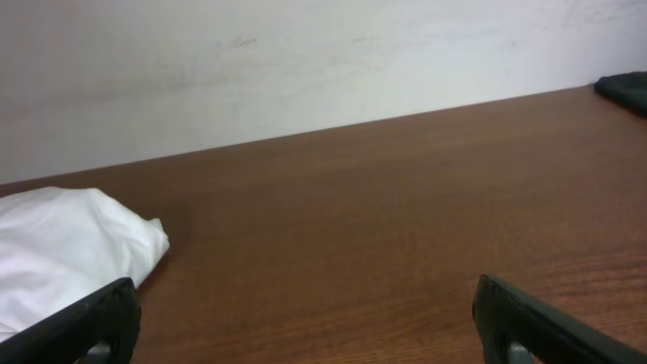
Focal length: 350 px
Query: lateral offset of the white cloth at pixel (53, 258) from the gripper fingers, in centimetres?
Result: 22 cm to the left
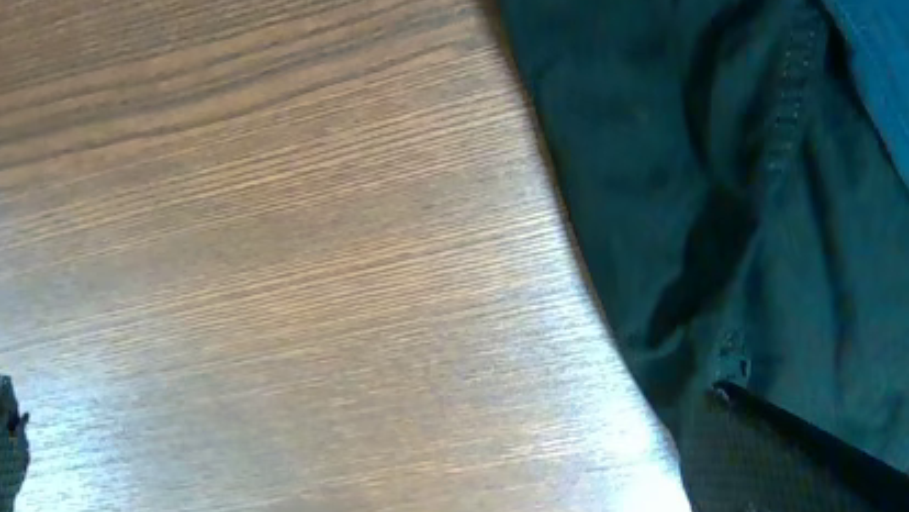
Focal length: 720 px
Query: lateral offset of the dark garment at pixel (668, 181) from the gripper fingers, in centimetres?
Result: 10 cm to the right
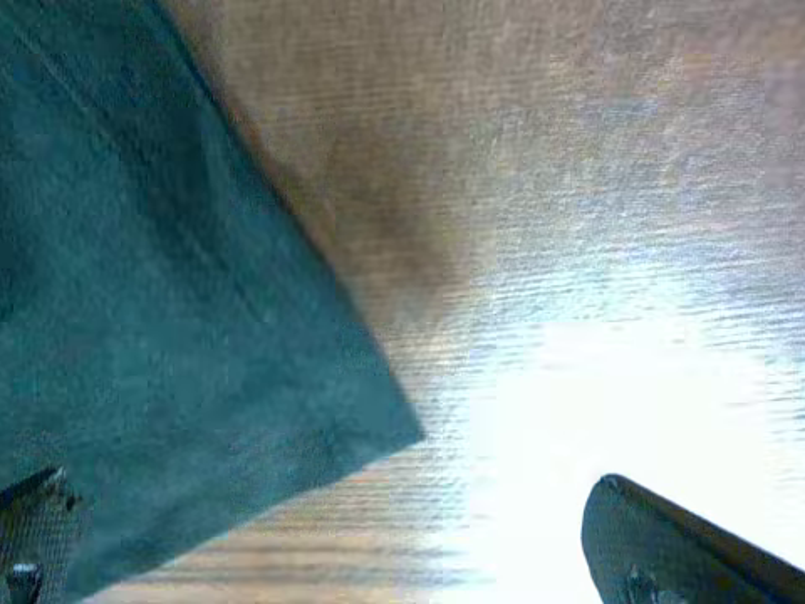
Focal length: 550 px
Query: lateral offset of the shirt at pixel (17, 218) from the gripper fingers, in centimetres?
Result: 7 cm to the left
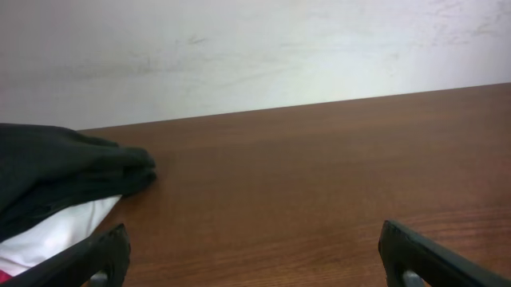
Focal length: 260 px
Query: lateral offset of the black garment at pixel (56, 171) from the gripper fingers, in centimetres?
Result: 21 cm to the left
